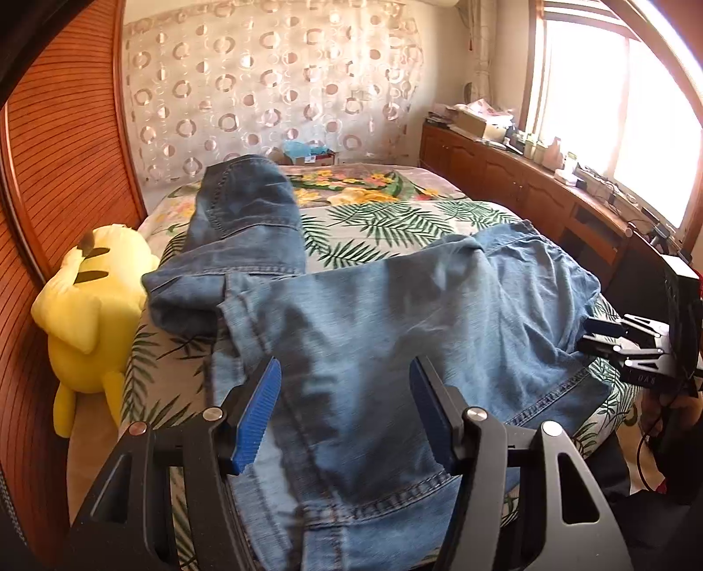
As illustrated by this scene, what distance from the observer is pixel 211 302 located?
0.20m

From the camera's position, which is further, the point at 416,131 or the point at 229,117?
the point at 416,131

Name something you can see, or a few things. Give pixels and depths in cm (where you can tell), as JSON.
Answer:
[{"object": "wooden cabinet", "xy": [526, 183], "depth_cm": 122.6}, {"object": "wooden slatted wall", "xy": [53, 176]}, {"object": "jeans", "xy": [250, 207], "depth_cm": 31.5}, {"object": "yellow plush toy", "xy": [92, 308]}, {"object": "leaf-print bedspread", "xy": [394, 219], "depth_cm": 41.1}]

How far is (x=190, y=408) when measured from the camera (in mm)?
178

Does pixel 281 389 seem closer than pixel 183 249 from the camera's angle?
Yes

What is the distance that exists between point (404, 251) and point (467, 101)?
221.7 cm

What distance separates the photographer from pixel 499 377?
181 millimetres

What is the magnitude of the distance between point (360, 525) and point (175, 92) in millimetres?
2188

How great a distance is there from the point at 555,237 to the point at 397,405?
1553 millimetres

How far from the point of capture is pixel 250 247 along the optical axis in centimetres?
25.3

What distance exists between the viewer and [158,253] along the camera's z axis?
63.0 cm

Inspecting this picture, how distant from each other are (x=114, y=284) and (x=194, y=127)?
1.65m

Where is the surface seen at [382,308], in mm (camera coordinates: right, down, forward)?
(30, 10, 209)

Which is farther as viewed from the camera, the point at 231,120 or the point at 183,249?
the point at 231,120

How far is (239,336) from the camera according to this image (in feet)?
0.52

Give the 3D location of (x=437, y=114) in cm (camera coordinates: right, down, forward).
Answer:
(75.0, -144.6, 174.4)

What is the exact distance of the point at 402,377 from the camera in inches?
6.28

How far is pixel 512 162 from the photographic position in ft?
4.16
